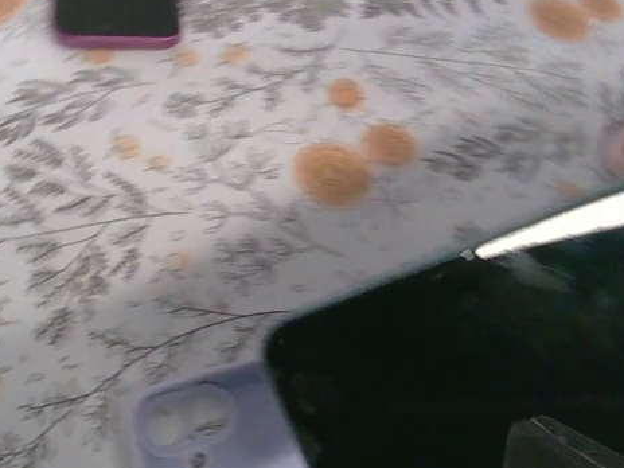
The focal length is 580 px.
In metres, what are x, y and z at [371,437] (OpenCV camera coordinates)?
(0.016, 0.057, 0.167)

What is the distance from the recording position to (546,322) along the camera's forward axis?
0.539 feet

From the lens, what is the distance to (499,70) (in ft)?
1.233

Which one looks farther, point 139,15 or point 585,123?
point 585,123

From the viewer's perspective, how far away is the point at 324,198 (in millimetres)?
300

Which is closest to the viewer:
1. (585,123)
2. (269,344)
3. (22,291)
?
(269,344)

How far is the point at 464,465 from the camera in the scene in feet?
0.546

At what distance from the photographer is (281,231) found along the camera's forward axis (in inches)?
11.22

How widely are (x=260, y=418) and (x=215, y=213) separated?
9.9 cm

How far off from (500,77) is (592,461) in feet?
1.073

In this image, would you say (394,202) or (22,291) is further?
(394,202)

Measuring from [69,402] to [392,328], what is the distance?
0.139 meters

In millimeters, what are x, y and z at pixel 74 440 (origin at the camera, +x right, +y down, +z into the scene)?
(-94, 82, 218)

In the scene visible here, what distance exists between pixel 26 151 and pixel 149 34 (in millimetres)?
95

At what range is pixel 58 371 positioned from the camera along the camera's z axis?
8.95 inches

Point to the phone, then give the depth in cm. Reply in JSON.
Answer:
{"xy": [538, 362], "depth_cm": 16.5}

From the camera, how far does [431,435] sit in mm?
166

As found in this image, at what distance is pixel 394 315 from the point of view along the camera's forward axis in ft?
0.543
